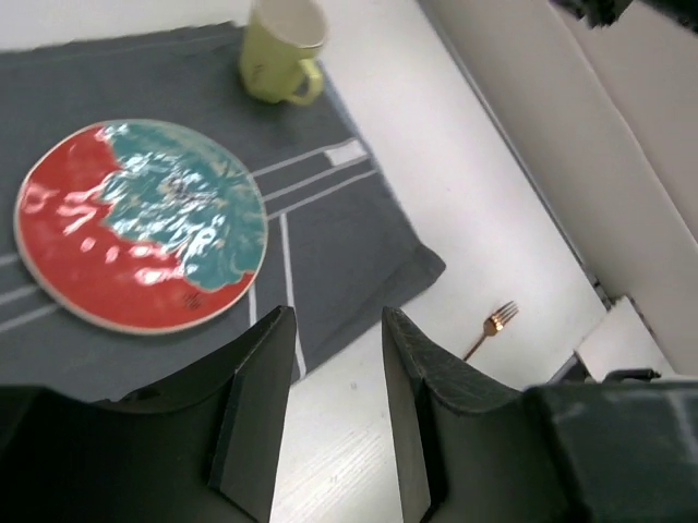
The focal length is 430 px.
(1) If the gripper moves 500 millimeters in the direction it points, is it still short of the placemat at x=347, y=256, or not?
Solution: no
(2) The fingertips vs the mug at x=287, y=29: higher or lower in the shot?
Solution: lower
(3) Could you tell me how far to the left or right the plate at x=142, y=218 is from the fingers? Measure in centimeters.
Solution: left: 19.5 centimeters
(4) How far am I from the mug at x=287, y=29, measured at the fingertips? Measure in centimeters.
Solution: 41.2 centimeters
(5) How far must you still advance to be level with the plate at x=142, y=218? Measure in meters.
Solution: 0.213 meters
